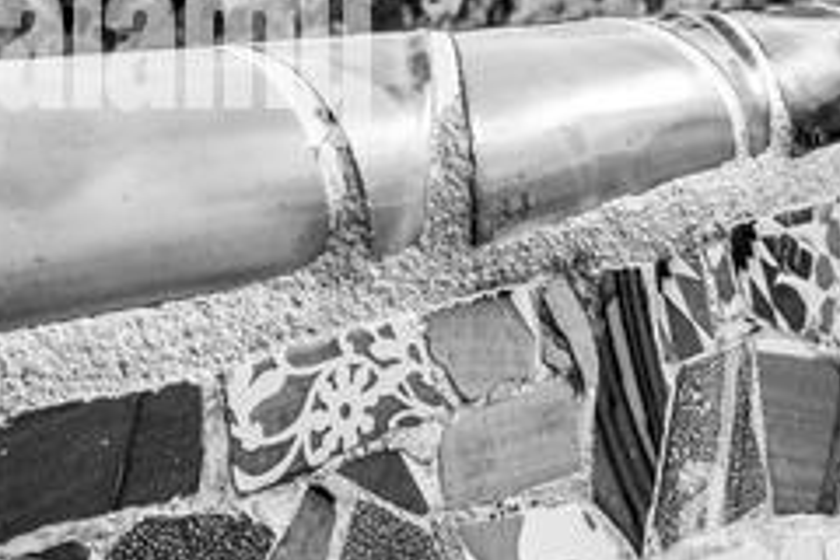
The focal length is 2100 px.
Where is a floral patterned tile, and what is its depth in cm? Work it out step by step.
Location: (327, 400)
Edge pixels: (232, 442), (428, 358)
Span in the image = sqrt((428 - 232)^2 + (442 - 358)^2) = 213 px
Actual span: about 9.0 cm
Depth = focal length * actual span / span in the image = 2100 * 9.0 / 213 = 88.7 cm
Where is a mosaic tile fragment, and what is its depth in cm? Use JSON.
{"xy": [57, 470], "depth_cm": 84.7}
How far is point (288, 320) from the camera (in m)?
0.88
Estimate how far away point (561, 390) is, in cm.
93.0
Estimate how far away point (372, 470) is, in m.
0.89
